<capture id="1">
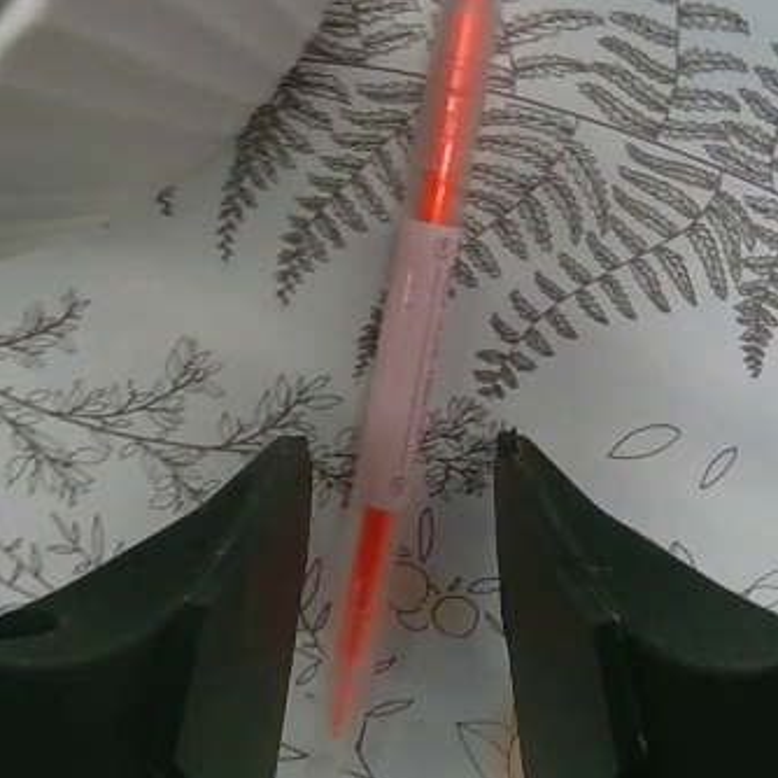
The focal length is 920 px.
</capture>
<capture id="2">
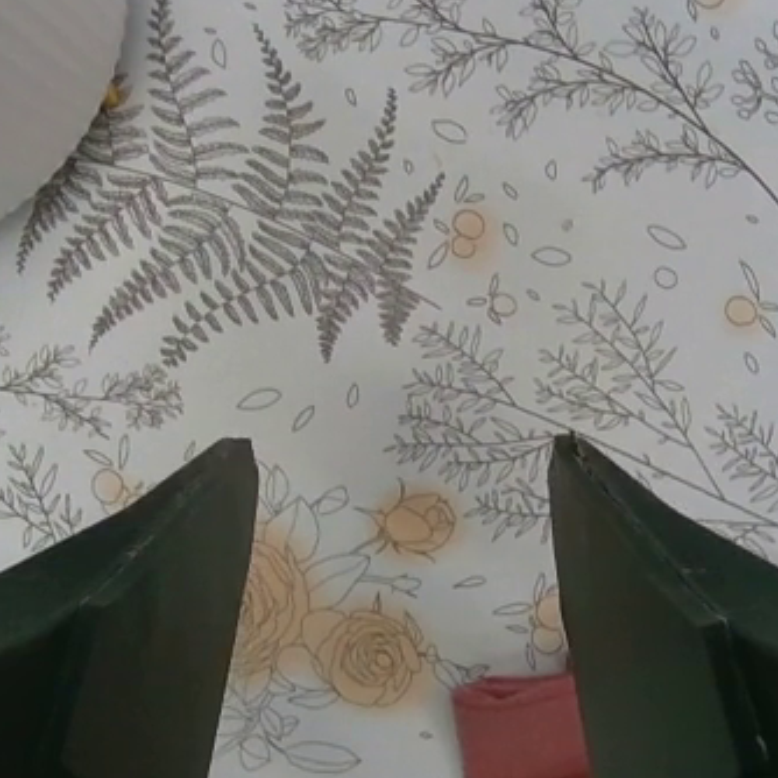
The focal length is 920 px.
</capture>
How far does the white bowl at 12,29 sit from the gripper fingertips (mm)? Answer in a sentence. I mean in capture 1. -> Distance from the claw tips to the white bowl at 12,29 is estimated at 101 mm.
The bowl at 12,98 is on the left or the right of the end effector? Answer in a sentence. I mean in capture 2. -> Relative to the end effector, the bowl at 12,98 falls on the left.
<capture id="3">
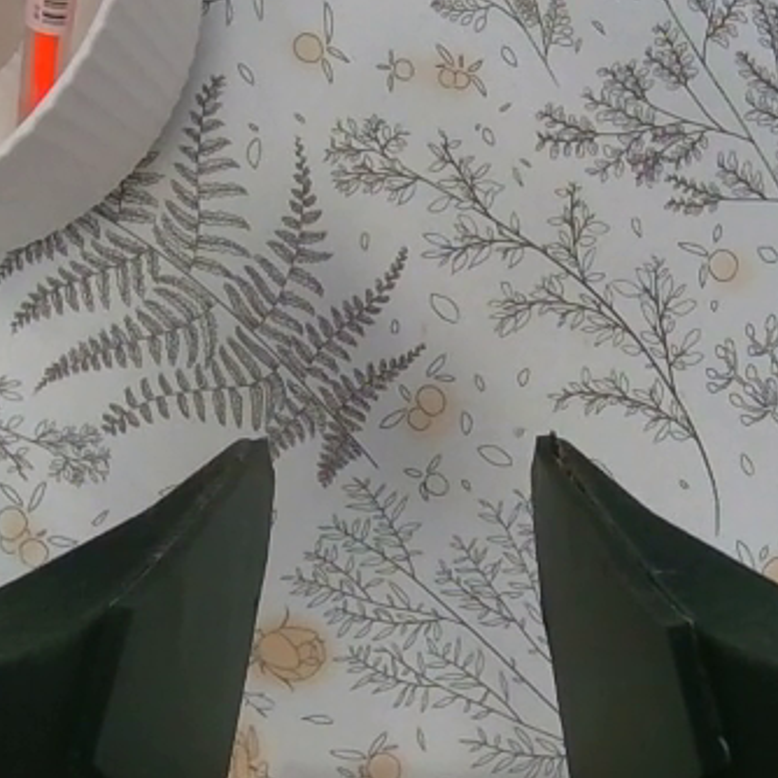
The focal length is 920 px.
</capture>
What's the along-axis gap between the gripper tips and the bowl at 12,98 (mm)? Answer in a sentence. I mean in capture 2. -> Looking down the gripper's axis, the fingertips are behind the bowl at 12,98 by 85 mm.
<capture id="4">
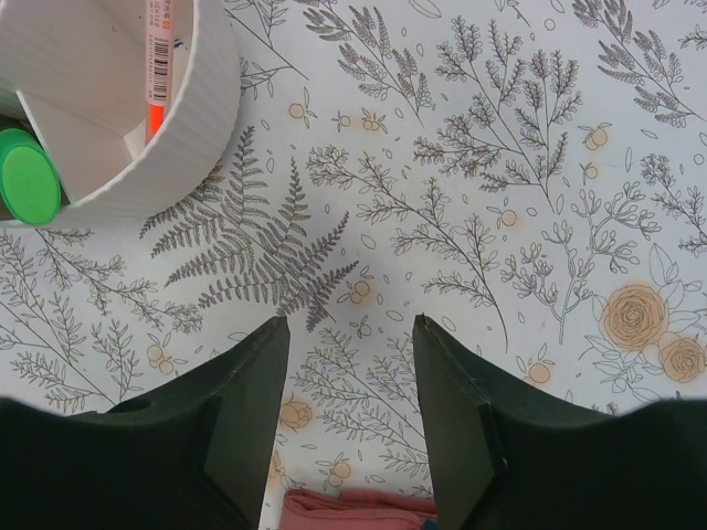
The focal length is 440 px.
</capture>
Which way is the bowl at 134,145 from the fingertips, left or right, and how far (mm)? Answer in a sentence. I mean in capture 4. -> The TCP must translate sideways to align with the bowl at 134,145, by 107 mm left.
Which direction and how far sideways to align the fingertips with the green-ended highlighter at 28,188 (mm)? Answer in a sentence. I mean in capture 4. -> The lateral shift required before the jaws line up with the green-ended highlighter at 28,188 is 99 mm left.
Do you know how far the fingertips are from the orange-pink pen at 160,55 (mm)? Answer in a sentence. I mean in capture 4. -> From the fingertips, the distance to the orange-pink pen at 160,55 comes to 124 mm.
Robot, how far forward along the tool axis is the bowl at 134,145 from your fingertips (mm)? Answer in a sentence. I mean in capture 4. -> The gripper's remaining advance to be level with the bowl at 134,145 is 101 mm.
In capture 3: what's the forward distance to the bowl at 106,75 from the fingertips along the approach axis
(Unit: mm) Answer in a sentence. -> Along where the gripper points, the separation between its tips and the bowl at 106,75 is 71 mm.
